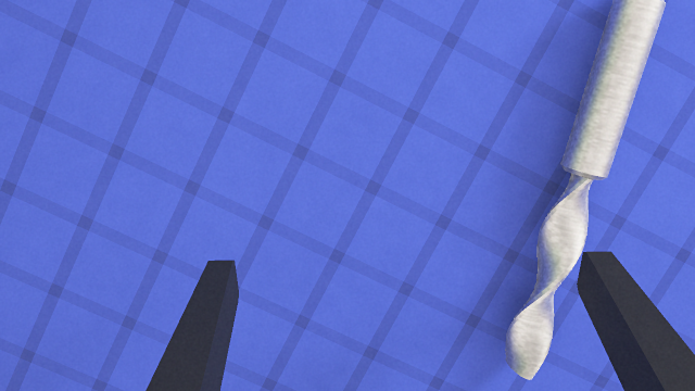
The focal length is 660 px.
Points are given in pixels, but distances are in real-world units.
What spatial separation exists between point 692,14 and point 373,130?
0.086 meters

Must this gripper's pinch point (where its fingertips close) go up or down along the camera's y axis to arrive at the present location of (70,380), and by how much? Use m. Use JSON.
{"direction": "down", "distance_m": 0.034}

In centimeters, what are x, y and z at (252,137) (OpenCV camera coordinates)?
(-2.5, -1.5, 17.1)

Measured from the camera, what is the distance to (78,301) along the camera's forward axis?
0.180 meters

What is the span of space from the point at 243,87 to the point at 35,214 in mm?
65

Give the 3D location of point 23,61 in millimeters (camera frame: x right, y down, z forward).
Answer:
(-81, -34, 165)

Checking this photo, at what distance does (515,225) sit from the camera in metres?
0.178

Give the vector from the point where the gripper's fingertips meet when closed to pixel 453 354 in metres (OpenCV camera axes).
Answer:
(0.016, 0.027, 0.032)

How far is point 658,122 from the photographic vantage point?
17.3 centimetres

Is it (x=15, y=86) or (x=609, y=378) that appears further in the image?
(x=609, y=378)

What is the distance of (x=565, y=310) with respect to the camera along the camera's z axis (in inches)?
7.27

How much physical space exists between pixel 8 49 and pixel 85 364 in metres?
0.087

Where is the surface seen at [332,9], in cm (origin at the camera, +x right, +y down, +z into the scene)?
(-0.4, -4.6, 16.4)

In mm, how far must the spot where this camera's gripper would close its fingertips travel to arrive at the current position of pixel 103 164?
84

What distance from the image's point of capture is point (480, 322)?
0.185 m

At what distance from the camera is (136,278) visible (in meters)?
0.179

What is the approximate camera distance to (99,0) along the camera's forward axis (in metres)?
0.162

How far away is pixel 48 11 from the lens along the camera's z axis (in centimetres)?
16.2

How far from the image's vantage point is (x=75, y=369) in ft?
0.606

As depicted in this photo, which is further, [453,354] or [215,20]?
[453,354]

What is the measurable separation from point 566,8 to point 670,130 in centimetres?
4.3

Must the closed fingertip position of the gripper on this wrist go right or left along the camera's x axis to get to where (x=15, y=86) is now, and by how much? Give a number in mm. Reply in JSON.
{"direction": "left", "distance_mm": 98}

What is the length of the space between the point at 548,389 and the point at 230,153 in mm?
112

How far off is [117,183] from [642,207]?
14.0 centimetres
